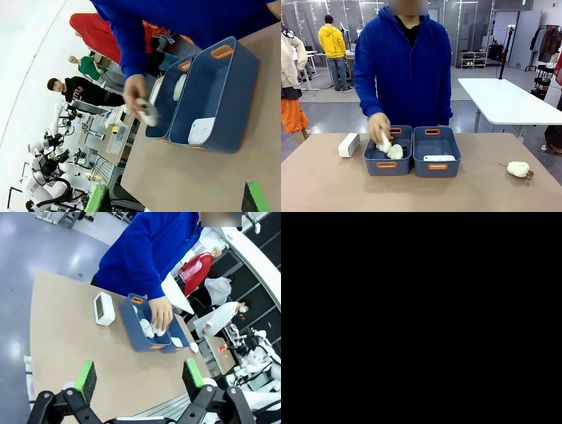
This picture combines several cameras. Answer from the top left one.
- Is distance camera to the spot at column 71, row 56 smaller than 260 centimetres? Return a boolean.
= False
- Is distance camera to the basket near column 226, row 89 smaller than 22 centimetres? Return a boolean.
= False
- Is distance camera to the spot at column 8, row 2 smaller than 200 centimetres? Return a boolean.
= False
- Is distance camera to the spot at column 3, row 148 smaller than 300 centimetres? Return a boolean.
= False
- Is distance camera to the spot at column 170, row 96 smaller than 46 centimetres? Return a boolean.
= False
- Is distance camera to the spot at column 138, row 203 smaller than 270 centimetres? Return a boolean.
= True
